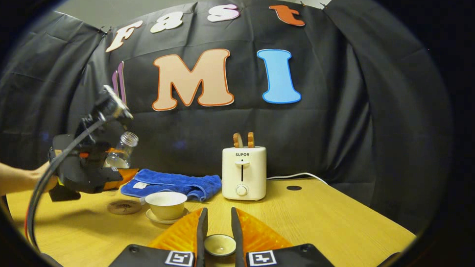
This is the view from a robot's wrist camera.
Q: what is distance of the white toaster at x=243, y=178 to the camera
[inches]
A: Roughly 15.8 inches from the viewpoint.
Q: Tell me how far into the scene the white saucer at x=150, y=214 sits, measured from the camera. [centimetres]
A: The white saucer at x=150, y=214 sits about 28.1 centimetres away.
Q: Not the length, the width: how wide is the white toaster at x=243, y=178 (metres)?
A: Approximately 0.122 metres.
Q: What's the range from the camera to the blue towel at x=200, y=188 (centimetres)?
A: The camera is 43.6 centimetres from the blue towel at x=200, y=188.
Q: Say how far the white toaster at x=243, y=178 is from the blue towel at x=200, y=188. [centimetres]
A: Looks like 13.4 centimetres.
